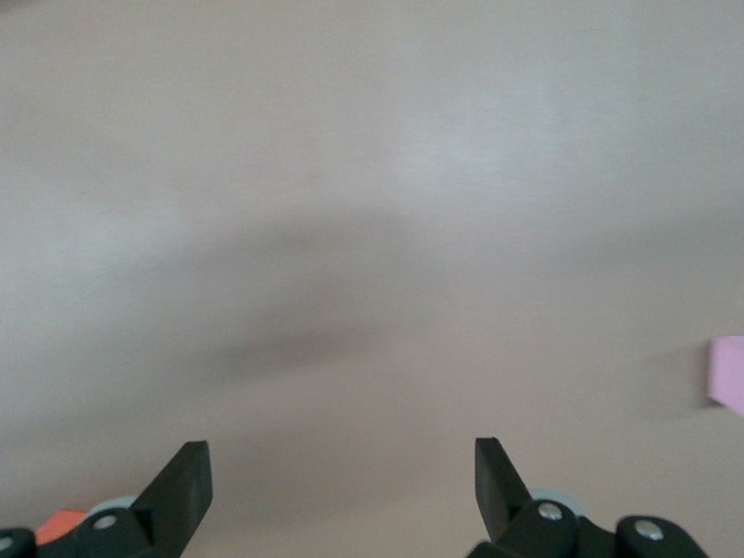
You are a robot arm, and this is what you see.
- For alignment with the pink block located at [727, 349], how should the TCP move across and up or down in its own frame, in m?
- 0.342 metres to the right, 0.033 metres down
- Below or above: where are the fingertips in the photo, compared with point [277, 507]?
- above
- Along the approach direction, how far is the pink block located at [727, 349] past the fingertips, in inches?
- approximately 9.7 inches
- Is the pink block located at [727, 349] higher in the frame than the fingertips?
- yes
